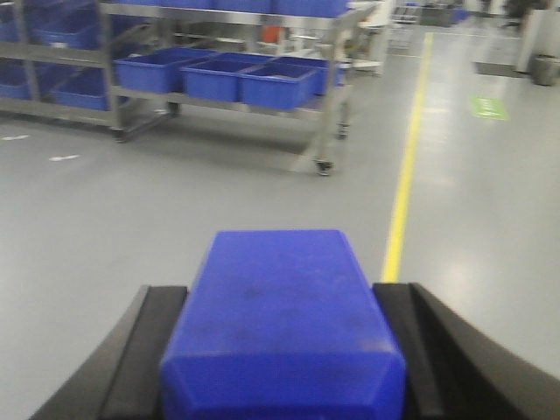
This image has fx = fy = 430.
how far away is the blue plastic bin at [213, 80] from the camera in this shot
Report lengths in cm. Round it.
245

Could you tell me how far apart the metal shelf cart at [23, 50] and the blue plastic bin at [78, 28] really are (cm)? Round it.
41

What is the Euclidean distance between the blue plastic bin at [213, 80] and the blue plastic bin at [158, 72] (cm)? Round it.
36

